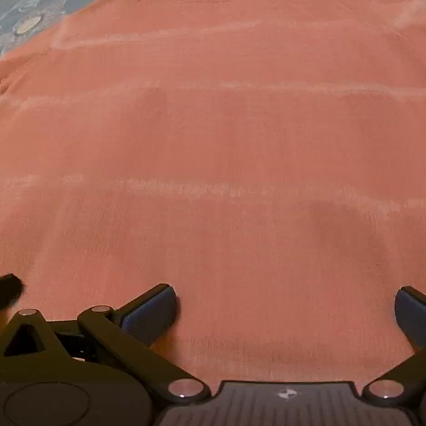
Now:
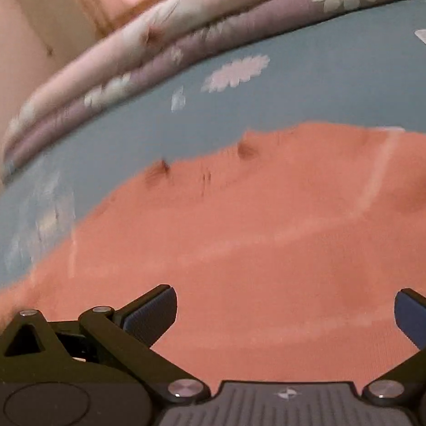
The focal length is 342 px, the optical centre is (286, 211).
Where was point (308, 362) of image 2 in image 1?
[342, 111]
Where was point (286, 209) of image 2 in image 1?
[319, 13]
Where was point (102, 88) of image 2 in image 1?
out of view
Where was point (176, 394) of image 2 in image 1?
on the gripper
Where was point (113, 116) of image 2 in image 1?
out of view
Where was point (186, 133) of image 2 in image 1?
out of view
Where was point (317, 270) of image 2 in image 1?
[351, 52]
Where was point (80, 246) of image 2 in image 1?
[71, 27]
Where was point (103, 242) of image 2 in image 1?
[102, 22]
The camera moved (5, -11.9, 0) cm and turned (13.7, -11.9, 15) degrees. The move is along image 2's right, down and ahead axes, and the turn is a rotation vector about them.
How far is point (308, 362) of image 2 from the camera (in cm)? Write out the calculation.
Same point in image 1: (342, 111)
Lens distortion: too large to triangulate
Depth ≈ 19.7 cm
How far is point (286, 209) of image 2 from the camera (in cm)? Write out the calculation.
Same point in image 1: (319, 13)
Lens distortion: too large to triangulate
Depth ≈ 29.8 cm
